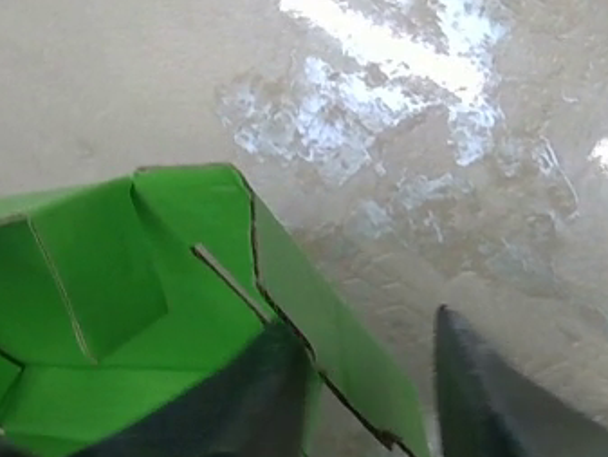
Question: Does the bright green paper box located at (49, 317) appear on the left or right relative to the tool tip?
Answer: Left.

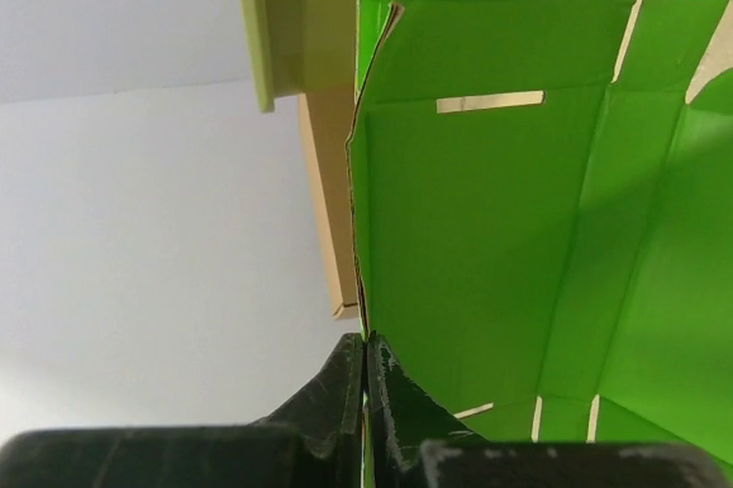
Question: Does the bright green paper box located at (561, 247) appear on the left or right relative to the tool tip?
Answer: Right.

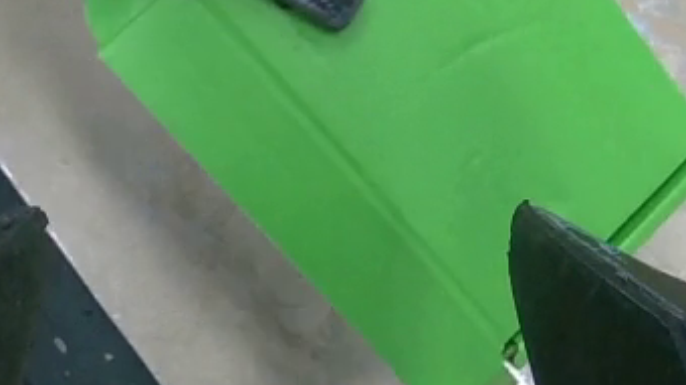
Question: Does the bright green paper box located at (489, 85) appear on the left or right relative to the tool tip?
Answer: Right.

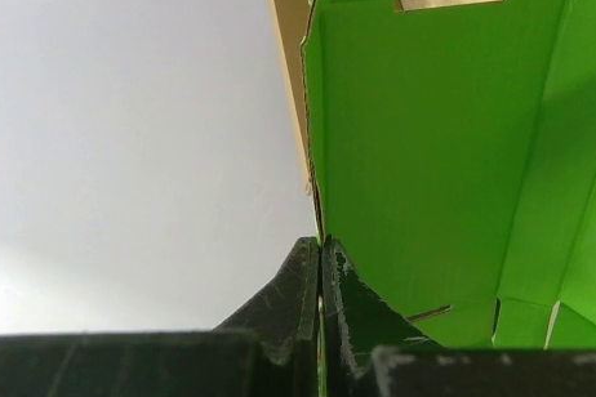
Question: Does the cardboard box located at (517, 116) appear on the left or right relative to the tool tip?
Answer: Right.

